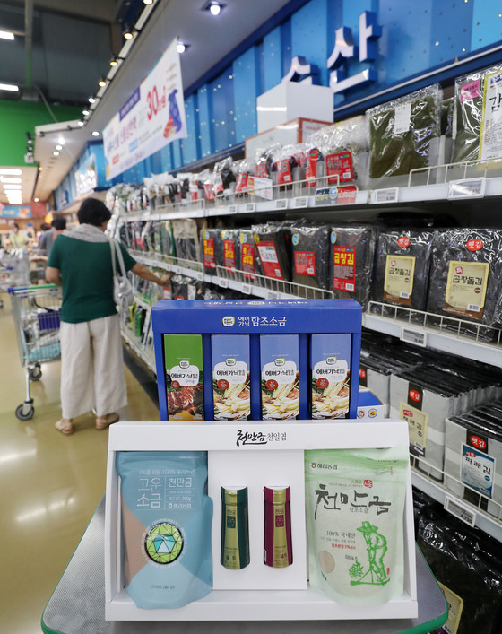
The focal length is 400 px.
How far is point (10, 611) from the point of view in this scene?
1759mm

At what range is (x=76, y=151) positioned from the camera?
428 inches

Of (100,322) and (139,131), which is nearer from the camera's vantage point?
(100,322)

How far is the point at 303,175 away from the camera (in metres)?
1.84

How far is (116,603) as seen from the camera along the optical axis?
74cm

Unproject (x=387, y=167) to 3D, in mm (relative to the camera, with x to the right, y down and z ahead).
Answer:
(475, -520, 1392)

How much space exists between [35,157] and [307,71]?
11528mm

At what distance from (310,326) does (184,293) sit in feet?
8.76

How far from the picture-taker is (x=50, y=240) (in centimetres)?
873

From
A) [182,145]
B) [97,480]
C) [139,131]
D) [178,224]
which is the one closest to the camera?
[97,480]

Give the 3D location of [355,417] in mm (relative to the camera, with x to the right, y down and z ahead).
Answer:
(219, 211, 840)

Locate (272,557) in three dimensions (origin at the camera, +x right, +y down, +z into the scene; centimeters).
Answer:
(4, 45, 75)

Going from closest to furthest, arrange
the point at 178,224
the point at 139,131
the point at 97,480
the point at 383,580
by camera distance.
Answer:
the point at 383,580
the point at 97,480
the point at 178,224
the point at 139,131

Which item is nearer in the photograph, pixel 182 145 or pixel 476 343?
pixel 476 343

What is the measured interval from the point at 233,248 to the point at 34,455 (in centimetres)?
214

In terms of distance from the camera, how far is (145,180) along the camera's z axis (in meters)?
4.22

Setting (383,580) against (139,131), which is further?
(139,131)

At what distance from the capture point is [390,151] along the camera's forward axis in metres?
1.37

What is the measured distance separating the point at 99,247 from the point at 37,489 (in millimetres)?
1668

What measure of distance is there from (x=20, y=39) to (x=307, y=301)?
422 inches

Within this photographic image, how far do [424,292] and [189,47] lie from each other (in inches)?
151

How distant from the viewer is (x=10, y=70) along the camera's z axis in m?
10.1

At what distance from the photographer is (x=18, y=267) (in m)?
7.87
